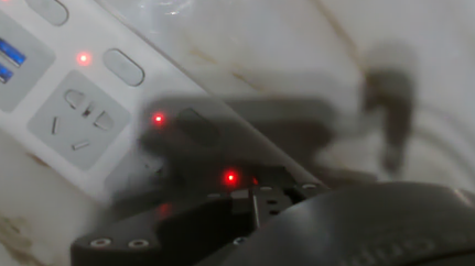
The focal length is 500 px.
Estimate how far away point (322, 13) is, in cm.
25.2
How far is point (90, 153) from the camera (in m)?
0.221
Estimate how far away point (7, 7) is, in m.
0.215
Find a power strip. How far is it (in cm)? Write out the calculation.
Position in the image: (30, 50)
Edge pixels: (60, 173), (158, 51)
Size in the image = √((158 − 60)² + (173 − 51)²) = 156 px
Real size ≈ 6.9 cm
Distance from the camera = focal length × real size / size in the image = 500 × 6.9 / 156 = 22.1 cm
